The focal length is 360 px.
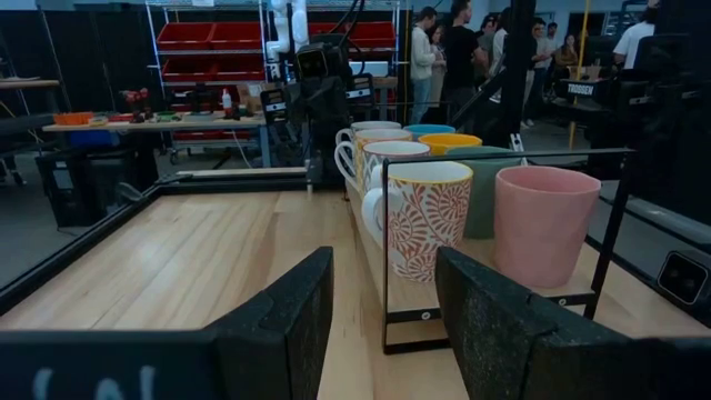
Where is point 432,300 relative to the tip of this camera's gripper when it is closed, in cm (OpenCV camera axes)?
(5.7, 6.8, 21.3)

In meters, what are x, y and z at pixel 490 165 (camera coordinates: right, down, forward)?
(0.145, -0.042, 0.394)

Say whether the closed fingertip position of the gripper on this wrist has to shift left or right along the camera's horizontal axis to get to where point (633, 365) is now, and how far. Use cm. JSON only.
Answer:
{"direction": "right", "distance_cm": 2.1}

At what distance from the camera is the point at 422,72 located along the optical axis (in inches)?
156.53

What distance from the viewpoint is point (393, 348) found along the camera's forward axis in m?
0.323

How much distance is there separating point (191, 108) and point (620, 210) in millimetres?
3690

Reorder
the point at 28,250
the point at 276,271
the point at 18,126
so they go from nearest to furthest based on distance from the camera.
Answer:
1. the point at 276,271
2. the point at 28,250
3. the point at 18,126

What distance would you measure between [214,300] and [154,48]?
448.9 cm

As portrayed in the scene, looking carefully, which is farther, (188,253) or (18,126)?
(18,126)

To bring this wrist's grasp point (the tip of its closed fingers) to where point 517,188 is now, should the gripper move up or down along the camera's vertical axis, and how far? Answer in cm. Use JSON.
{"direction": "up", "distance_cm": 3.2}

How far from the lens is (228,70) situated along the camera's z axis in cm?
424.2

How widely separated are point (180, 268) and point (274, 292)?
454 mm

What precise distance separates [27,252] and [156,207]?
100.33 inches

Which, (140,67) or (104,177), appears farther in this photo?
(140,67)

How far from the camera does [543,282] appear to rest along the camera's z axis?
0.339 m

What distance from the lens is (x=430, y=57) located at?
3.945 meters

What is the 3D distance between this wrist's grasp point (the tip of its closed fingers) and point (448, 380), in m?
0.235

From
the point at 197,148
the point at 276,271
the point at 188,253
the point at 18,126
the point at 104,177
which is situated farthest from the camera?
the point at 197,148

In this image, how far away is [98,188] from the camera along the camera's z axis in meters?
2.827

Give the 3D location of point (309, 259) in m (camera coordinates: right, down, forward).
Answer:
(-0.013, 0.015, 0.096)

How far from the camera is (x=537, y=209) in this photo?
307 mm

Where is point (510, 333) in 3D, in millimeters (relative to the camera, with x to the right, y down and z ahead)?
(28, 24, 66)

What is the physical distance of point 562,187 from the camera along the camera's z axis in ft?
1.159

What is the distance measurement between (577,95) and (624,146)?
21.0cm

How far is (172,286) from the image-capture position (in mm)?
430

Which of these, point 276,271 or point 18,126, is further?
point 18,126

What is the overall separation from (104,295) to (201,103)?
11.036 ft
